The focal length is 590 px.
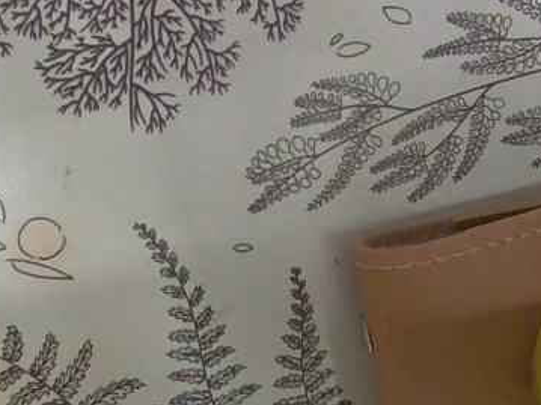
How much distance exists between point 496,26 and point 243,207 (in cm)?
5.7

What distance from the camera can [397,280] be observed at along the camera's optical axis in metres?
0.102

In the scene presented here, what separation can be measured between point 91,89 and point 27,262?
3.0 cm

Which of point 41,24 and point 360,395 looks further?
point 360,395

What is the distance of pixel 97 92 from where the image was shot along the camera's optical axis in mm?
93

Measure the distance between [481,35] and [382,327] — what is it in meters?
0.055

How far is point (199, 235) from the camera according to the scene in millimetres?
101

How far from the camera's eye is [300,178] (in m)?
0.103

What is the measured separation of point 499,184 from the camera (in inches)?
4.43

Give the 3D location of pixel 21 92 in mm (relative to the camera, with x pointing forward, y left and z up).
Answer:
(90, 40, 18)

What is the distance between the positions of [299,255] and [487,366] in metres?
0.036

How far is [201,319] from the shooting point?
0.338 ft

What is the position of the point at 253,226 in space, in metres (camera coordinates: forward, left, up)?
(0.103, 0.003, -0.004)

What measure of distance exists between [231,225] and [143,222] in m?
0.015

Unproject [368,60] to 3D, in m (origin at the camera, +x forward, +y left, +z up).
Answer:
(0.103, -0.017, 0.025)

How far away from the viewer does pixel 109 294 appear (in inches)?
3.89

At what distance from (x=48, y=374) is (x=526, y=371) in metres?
0.080

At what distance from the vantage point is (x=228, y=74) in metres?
0.098

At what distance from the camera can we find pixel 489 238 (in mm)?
101
